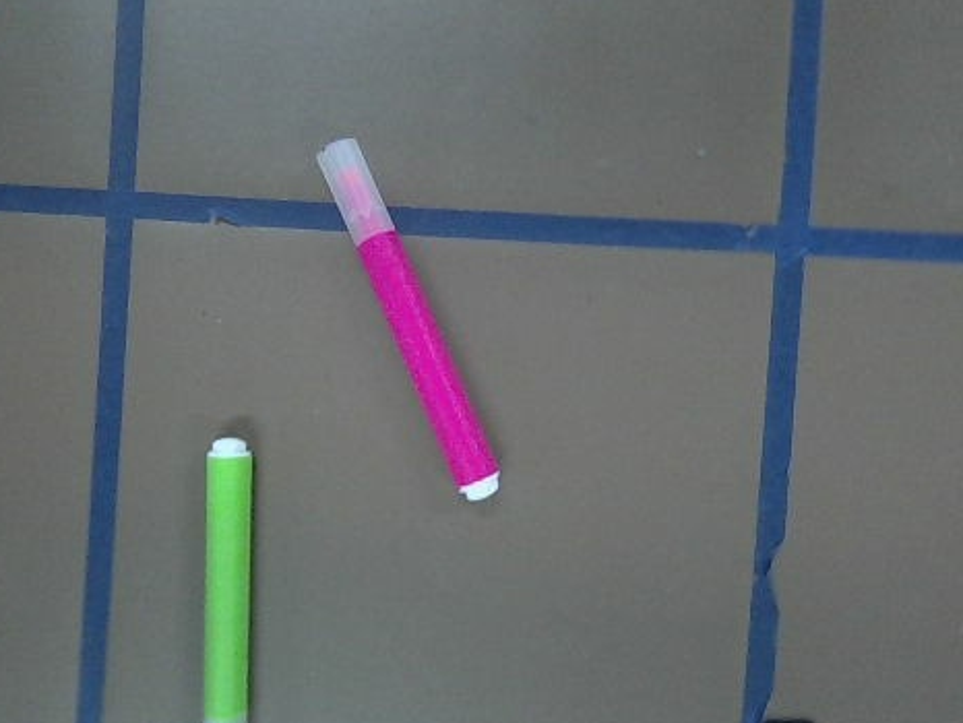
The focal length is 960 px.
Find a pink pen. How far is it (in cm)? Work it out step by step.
Pixel: (437, 381)
Opposite edges: (335, 144), (487, 497)
Size in pixels = √((487 - 335)² + (497 - 144)²) = 384 px
Real size ≈ 13.4 cm
Depth = focal length · real size / size in pixels = 960 · 13.4 / 384 = 33.5 cm
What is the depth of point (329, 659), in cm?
34.8
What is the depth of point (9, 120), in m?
0.357
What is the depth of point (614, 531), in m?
0.339
